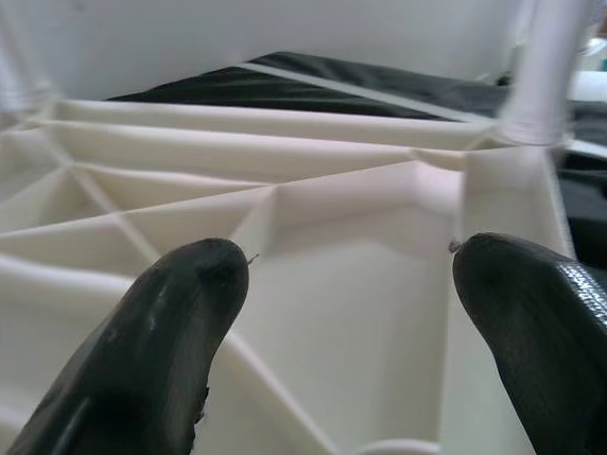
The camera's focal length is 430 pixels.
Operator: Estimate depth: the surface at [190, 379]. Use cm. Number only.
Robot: 6.9
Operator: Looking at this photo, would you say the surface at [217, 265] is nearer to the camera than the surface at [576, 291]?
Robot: No
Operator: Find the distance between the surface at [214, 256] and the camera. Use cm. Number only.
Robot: 8.7
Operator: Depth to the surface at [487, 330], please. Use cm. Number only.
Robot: 8.5
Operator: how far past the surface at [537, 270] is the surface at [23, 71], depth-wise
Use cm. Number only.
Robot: 36.9
